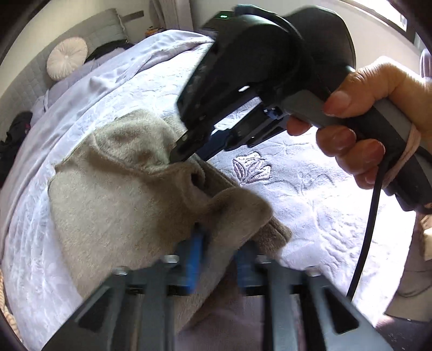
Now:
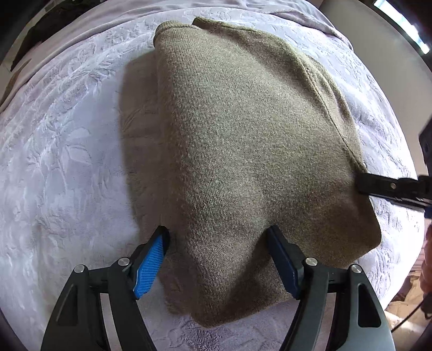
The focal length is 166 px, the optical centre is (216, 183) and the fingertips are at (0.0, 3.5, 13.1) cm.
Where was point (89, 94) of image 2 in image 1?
[45, 238]
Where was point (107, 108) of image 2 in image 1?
[56, 246]
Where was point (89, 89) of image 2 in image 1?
[44, 233]
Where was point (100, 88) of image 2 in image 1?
[48, 232]
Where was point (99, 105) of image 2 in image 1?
[52, 245]
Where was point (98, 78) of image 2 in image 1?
[45, 224]
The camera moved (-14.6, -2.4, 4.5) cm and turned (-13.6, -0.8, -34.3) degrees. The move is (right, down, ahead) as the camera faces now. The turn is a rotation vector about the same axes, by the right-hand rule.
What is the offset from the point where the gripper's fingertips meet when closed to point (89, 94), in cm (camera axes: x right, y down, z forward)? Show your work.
Same point in image 1: (45, 238)
Lens distortion: too large to triangulate
Depth by eye ≈ 13.6 cm
Right of the camera ≈ -15.6 cm
Down from the camera ≈ -10.9 cm
From the fingertips = (right, down, depth) - fingertips = (-15.6, -10.9, 13.6) - (0.0, 3.5, 13.1) = (-15.6, -14.4, 0.5) cm
Between the fingers? no
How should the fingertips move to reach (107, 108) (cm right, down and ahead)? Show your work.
Same point in image 1: (56, 246)
Lens distortion: too large to triangulate
Depth by eye ≈ 13.7 cm
Right of the camera ≈ -11.8 cm
Down from the camera ≈ -8.1 cm
From the fingertips = (right, down, depth) - fingertips = (-11.8, -8.1, 13.7) - (0.0, 3.5, 13.1) = (-11.8, -11.6, 0.6) cm
Between the fingers? no
